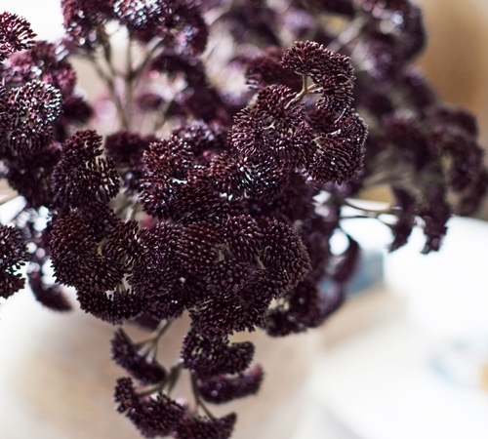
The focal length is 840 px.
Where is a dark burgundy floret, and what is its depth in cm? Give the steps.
Pixel: (84, 172)
Endpoints: (83, 131), (86, 204)
Size in pixels = sqrt((86 - 83)**2 + (204 - 131)**2) = 73 px
True size ~ 3.3 cm
Depth = focal length * true size / size in pixels = 840 * 3.3 / 73 = 38.0 cm
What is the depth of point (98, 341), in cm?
47.4
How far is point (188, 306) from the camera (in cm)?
37.7
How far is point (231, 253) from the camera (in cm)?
36.1
